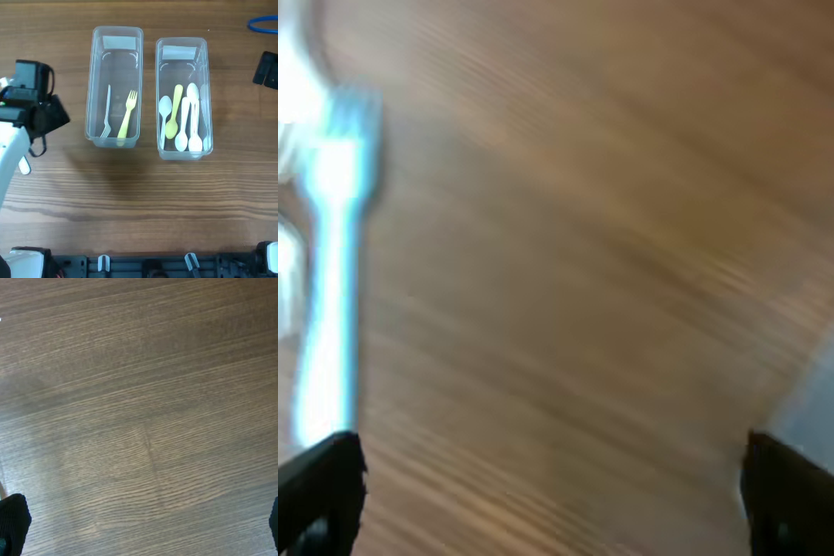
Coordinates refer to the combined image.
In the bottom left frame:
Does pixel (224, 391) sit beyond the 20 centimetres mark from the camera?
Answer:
yes
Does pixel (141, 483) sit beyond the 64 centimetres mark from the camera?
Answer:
no
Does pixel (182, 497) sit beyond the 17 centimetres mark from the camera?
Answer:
yes
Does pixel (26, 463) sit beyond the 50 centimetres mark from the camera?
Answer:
no
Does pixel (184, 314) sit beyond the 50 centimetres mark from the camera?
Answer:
no
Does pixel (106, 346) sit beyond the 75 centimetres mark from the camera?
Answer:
no
